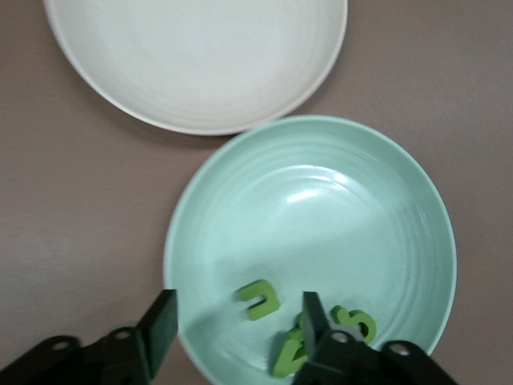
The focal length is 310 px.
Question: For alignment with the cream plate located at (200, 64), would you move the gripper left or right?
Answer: From what I can see, left.

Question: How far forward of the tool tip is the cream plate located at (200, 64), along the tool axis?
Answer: 0.066 m from the fingertips.

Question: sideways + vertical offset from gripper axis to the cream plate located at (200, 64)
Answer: The gripper should go 0.031 m left and 0.149 m up.

